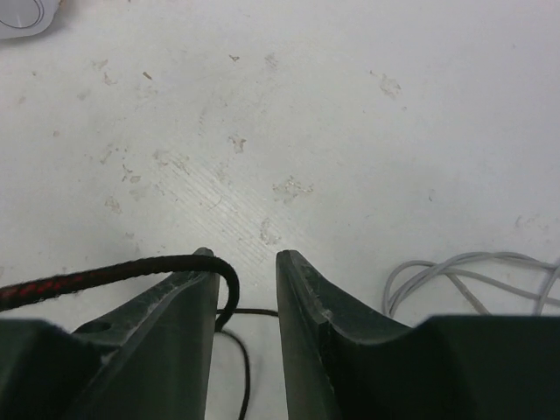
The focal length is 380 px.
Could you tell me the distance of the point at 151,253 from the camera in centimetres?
34.6

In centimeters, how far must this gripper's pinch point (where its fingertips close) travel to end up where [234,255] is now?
20.1

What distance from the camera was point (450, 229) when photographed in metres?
0.353

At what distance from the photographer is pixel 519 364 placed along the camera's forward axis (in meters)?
0.033

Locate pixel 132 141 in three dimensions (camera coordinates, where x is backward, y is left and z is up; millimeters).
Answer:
(-370, 147, 69)

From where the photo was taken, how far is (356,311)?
0.084 metres

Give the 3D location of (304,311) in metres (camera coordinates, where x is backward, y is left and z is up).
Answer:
(-0.086, -0.005, -0.023)

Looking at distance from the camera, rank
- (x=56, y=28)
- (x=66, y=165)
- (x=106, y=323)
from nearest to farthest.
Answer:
(x=106, y=323)
(x=66, y=165)
(x=56, y=28)

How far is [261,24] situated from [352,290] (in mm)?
286

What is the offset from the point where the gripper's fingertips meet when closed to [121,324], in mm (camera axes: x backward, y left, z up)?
(77, 18, -4)

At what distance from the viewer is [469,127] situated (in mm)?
375

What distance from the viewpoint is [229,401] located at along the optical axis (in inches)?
12.55

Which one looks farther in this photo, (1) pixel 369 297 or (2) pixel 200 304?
(1) pixel 369 297

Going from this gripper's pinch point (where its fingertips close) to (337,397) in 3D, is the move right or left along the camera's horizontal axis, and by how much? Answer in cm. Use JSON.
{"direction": "right", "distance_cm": 2.2}

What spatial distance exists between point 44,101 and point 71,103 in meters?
0.030

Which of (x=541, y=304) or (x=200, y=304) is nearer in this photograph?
(x=200, y=304)

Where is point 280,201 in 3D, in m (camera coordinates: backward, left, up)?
(-0.358, 0.000, 0.008)

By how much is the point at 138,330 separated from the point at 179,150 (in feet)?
1.047

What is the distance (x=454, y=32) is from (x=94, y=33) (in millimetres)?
380

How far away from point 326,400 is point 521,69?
1.421 ft

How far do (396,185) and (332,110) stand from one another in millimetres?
96

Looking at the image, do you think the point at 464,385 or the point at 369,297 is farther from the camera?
the point at 369,297

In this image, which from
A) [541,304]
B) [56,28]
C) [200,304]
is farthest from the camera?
[56,28]

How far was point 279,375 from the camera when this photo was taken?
32.4 cm

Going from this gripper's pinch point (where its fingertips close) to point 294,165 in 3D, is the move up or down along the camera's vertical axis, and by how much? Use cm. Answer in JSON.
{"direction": "up", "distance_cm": 6.0}

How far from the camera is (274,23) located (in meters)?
0.400

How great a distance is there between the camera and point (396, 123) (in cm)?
37.6
